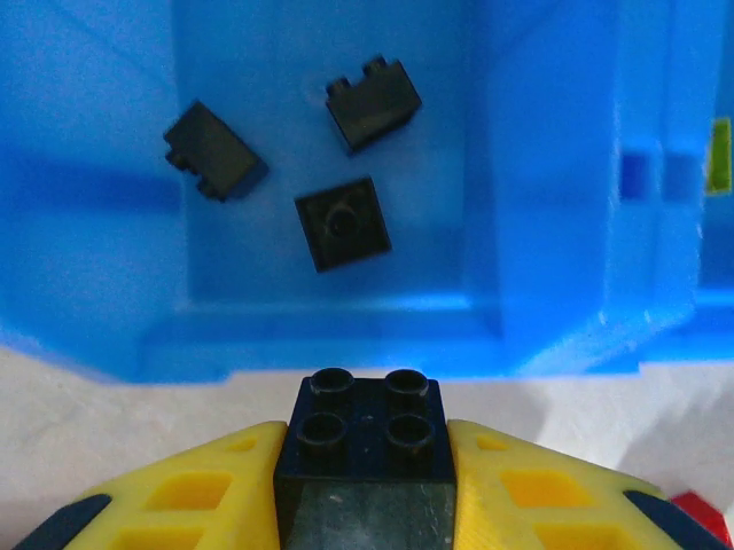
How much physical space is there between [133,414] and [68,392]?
32 mm

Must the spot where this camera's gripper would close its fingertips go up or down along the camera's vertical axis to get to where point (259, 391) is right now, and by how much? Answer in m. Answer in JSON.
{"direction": "down", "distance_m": 0.020}

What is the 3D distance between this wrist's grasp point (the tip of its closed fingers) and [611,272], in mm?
66

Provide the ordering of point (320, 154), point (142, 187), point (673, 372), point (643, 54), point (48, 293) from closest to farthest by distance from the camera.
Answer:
1. point (643, 54)
2. point (48, 293)
3. point (142, 187)
4. point (320, 154)
5. point (673, 372)

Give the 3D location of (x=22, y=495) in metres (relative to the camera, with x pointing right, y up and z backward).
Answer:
(-0.164, -0.106, -0.217)

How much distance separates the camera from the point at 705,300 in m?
0.212

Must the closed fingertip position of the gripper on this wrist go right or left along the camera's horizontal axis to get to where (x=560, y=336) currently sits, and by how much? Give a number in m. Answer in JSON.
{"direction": "right", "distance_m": 0.053}

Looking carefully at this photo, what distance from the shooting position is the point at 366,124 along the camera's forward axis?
168 mm

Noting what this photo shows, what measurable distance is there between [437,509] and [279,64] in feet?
0.600

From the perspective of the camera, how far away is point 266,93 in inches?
7.65

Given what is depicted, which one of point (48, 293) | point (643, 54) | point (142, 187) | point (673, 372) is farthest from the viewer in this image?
point (673, 372)

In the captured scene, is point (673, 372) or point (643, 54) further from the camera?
point (673, 372)

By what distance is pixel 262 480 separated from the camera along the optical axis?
67 mm

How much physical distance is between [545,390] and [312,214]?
143mm

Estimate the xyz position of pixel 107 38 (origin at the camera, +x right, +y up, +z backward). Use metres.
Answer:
(-0.080, 0.075, -0.140)

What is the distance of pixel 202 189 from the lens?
0.558 ft

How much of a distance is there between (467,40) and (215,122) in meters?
0.113

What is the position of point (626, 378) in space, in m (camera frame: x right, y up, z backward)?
(0.133, -0.051, -0.223)

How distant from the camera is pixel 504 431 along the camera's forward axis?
224 millimetres

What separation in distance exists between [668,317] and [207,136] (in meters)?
0.155

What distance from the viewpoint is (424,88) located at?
7.72 inches

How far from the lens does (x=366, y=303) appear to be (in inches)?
8.18

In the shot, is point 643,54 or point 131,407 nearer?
point 643,54

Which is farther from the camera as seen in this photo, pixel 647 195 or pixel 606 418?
pixel 606 418

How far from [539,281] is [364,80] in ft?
0.315

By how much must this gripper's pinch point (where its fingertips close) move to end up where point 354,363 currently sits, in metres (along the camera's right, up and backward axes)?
(-0.003, 0.003, -0.075)

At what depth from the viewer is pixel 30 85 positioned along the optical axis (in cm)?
10.9
